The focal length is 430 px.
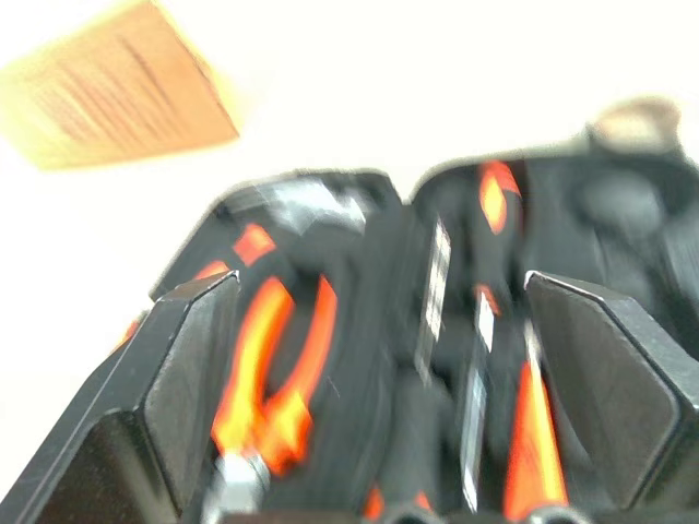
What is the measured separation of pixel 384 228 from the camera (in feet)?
0.771

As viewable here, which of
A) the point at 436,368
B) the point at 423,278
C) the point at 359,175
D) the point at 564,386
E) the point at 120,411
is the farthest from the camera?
the point at 359,175

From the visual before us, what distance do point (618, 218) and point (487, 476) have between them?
0.434 ft

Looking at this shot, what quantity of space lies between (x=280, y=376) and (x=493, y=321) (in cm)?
9.8

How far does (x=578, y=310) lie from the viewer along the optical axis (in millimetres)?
80

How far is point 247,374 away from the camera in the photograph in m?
0.196

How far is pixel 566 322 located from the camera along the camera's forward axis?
0.279ft

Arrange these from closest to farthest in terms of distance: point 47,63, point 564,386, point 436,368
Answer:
point 564,386 → point 436,368 → point 47,63

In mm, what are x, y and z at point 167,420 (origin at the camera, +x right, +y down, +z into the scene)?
(-27, 23, 63)

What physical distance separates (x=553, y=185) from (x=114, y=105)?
367 mm

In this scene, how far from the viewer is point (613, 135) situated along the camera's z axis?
24.9 centimetres

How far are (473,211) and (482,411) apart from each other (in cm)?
10.8

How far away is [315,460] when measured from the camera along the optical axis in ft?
0.537

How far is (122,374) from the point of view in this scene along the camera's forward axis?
61 mm

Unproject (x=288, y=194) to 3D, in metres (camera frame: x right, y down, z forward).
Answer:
(-0.040, -0.045, 0.281)

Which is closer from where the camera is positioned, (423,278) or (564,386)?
(564,386)

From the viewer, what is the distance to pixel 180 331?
0.224 feet

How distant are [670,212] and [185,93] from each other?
13.73 inches

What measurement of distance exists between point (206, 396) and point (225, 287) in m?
0.024

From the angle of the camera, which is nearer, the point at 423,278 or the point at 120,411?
the point at 120,411

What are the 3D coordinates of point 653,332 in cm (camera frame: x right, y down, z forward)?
(4.8, 1.1, 6.7)

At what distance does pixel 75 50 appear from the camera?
1.132 ft

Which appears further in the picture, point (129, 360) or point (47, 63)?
point (47, 63)
